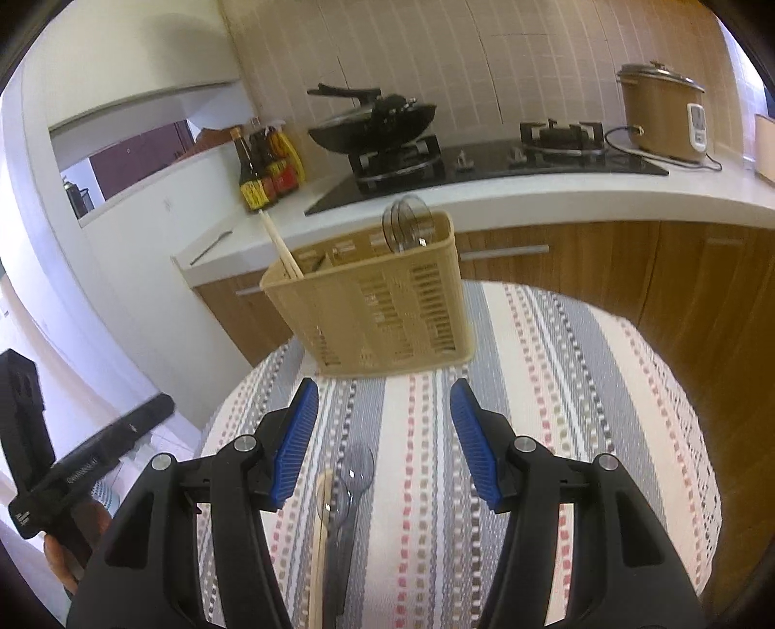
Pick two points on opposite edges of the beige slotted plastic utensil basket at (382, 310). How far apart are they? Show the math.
Actual size ≈ 15.7 cm
Opposite edges: (352, 232), (380, 375)
Size in pixels = √((380 − 352)² + (375 − 232)²) = 146 px
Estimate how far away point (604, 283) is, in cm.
42.1
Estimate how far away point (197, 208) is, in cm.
64.0
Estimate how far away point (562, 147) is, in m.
0.482
